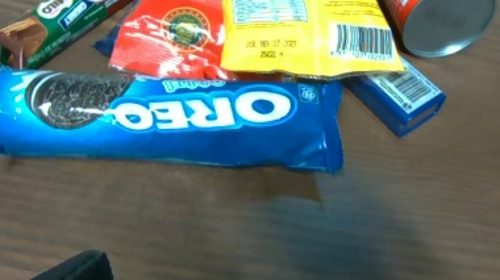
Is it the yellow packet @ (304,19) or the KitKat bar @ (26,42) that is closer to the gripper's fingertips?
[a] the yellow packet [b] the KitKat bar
[a]

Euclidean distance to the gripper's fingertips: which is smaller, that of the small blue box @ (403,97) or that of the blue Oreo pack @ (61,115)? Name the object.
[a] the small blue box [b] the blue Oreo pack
[b]

